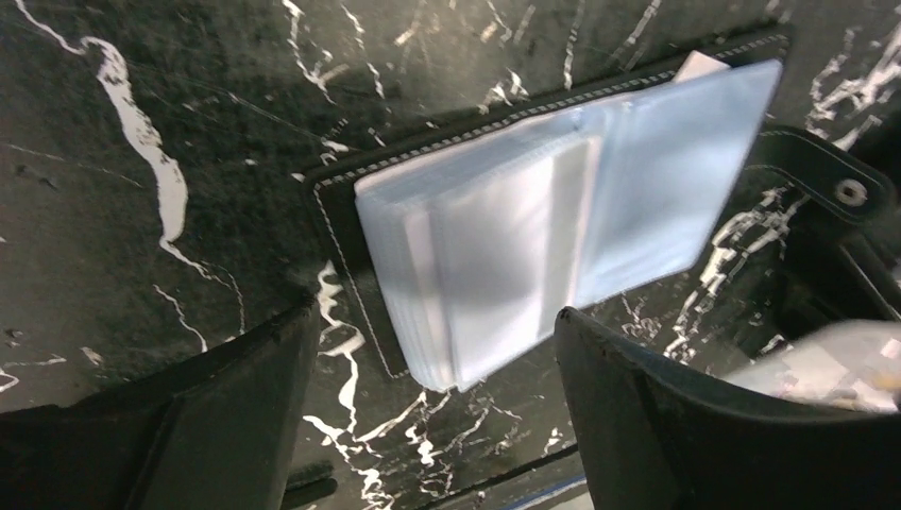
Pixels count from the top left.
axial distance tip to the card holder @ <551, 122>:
2.8 cm
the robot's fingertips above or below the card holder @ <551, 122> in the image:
below
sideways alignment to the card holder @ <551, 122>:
right 3.3 cm
